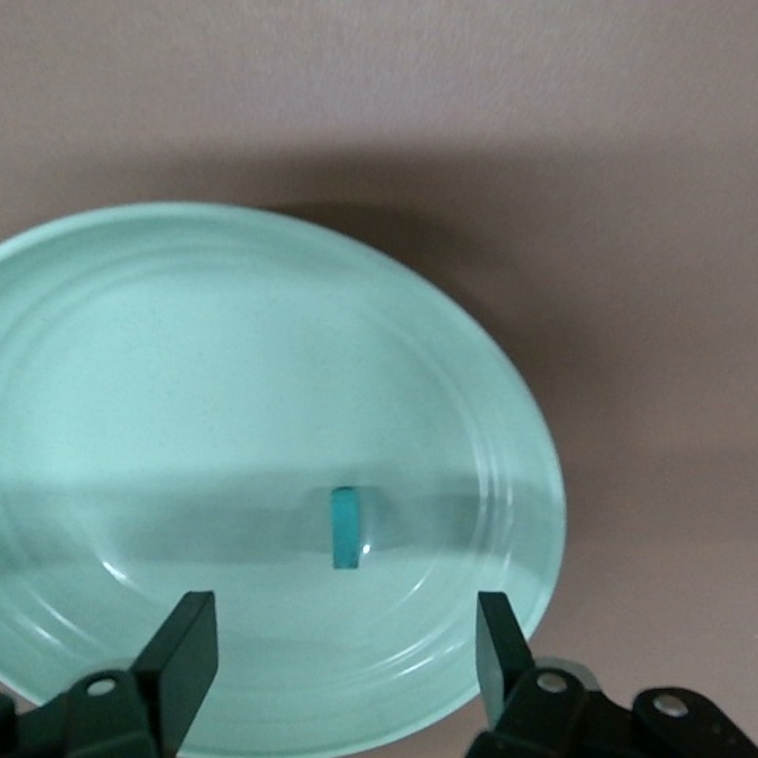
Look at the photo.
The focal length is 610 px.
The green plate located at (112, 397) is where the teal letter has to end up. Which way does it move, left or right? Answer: left
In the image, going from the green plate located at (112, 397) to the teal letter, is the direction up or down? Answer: down
